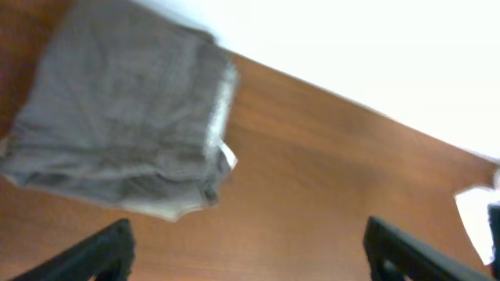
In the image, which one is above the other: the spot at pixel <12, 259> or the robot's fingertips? In the image, the robot's fingertips are above the spot at pixel <12, 259>.
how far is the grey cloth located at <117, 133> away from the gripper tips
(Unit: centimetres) The fingertips are 31.8 cm from the grey cloth located at <117, 133>.
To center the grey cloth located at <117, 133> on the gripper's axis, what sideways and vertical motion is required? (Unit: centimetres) To line the gripper up with the grey cloth located at <117, 133> in its own frame, it should move 18.5 cm to the left and 7.3 cm down.
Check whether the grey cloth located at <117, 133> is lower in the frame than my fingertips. No.
